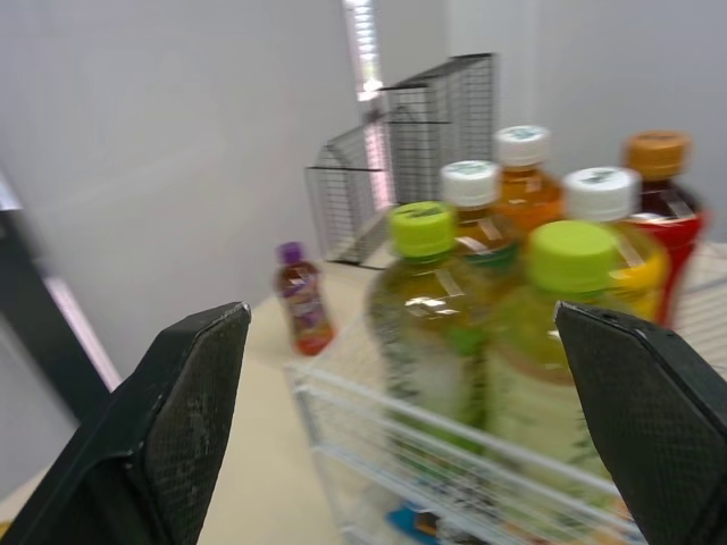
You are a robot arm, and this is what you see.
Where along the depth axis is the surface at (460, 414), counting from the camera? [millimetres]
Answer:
About 224 mm.
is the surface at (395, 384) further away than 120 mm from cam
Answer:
Yes.
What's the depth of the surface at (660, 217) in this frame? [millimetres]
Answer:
I'd estimate 241 mm.
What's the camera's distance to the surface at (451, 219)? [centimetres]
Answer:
It's 19.8 cm away.
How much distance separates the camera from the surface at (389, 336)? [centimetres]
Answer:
22.2 cm.
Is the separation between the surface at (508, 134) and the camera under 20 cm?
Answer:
No.
